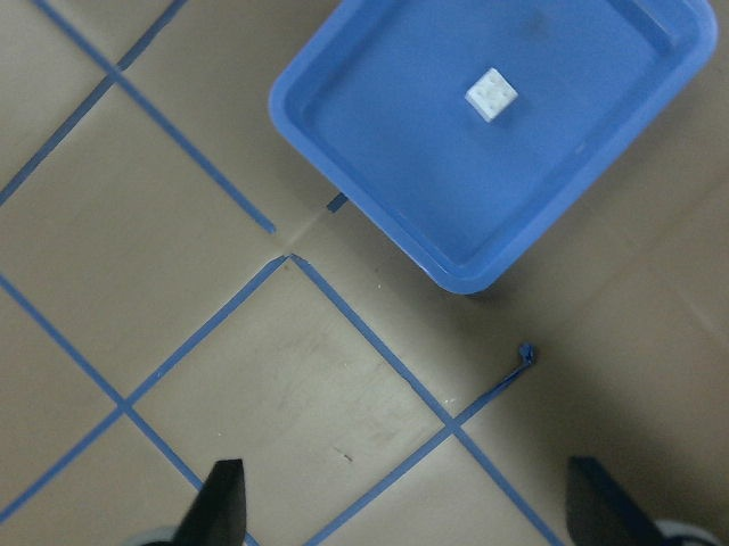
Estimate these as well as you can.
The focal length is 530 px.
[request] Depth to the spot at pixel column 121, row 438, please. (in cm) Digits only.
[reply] 53.4
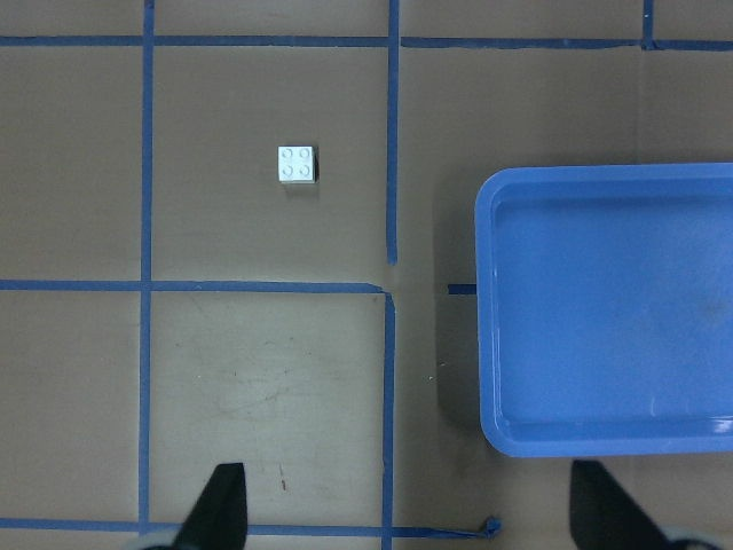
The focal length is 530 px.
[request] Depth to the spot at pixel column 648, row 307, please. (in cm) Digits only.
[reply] 51.0
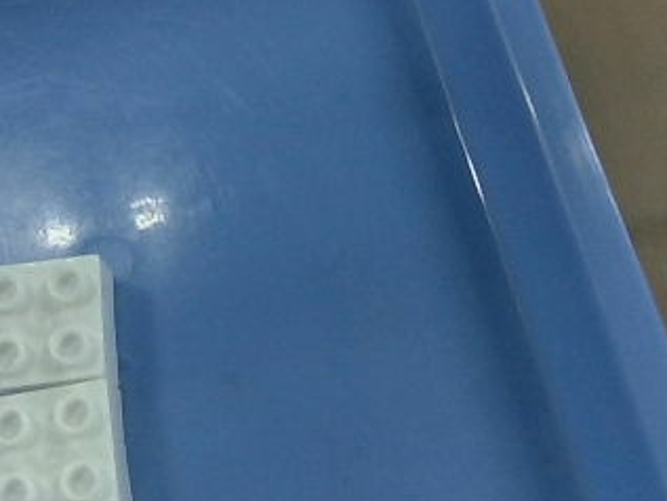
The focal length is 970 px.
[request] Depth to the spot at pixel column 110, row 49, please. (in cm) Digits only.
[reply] 33.0
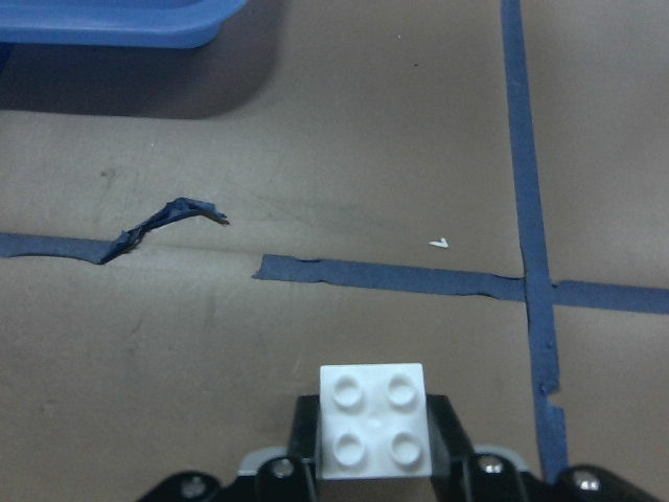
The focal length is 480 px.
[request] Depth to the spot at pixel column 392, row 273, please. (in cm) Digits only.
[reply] 18.3
